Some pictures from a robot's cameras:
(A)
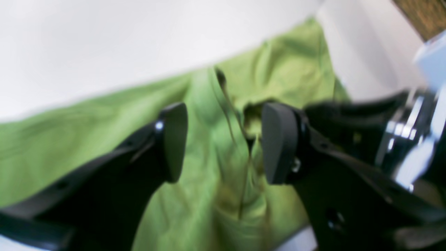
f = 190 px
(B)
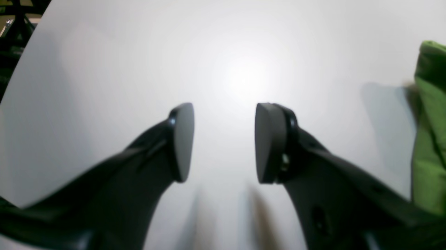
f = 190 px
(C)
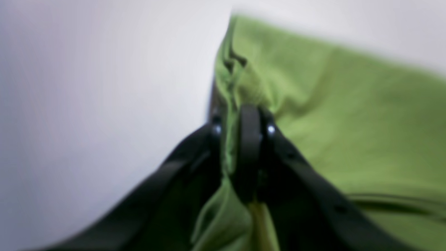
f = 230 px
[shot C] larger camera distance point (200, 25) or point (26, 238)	point (200, 25)
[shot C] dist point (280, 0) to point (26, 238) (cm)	25.5
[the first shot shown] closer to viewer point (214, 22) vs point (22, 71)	point (22, 71)
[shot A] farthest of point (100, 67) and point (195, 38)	point (195, 38)
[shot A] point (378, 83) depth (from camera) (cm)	35.1
